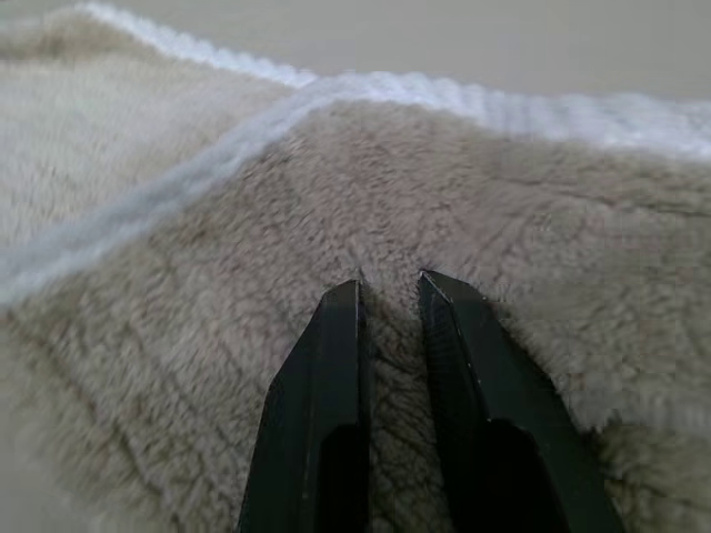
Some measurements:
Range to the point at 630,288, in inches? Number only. 2.8
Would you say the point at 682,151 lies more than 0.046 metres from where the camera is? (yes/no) Yes
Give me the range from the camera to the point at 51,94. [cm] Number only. 14.7
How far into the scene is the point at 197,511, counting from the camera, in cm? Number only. 6.9
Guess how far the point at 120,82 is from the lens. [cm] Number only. 14.8
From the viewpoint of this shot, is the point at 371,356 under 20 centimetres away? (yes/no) Yes
